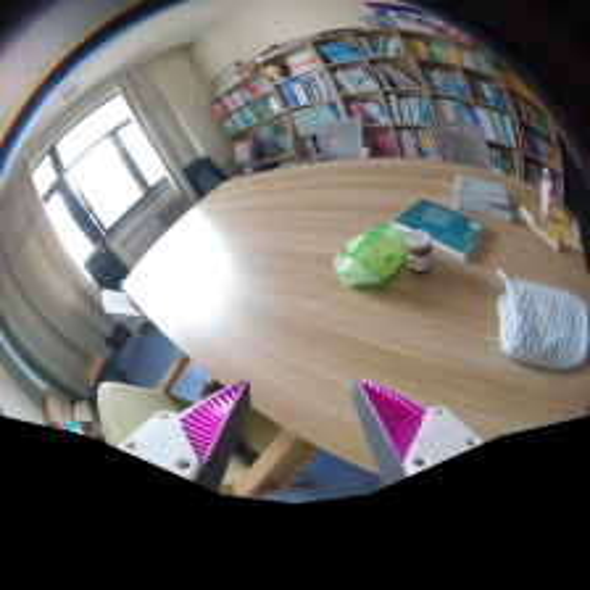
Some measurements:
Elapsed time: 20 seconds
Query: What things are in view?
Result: Table, books, bookshelves, chairs, jar, green plastic bag, cloth, window, gripper jaws
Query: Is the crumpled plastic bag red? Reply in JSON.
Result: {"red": false, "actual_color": "green"}
Query: Measure how far the tabletop seen at <251, 277> and pixel <248, 151> are from each other. (in millimeters) Digits only.
Result: 2286
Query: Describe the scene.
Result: A fisheye view shows a large wooden table in a room with full bookshelves along the back and a bright window on the left. On the table are a crumpled green plastic bag, a small jar, some books and a folded pale blue cloth. Two gripper jaws with magenta ribbed insides reach in from the bottom.
Query: the tabletop seen at <251, 277> vs pixel <291, 98>, which is further away
Result: pixel <291, 98>
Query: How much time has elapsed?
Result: 20 seconds have elapsed.
Query: Answer this for the image: pixel <441, 219> closer to the camera than pixel <322, 433>? (yes/no)
Result: No.
